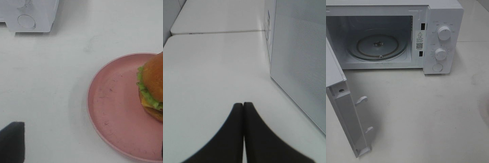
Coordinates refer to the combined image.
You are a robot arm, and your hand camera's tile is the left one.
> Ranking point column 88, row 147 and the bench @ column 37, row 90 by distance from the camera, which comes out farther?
The bench @ column 37, row 90 is deeper.
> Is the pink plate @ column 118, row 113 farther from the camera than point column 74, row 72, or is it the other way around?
Point column 74, row 72 is deeper.
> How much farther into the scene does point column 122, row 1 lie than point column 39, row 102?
About 7.0 in further away.
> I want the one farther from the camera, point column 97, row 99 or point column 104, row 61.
I'd go with point column 104, row 61.
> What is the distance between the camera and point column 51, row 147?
It's 14.8 in away.
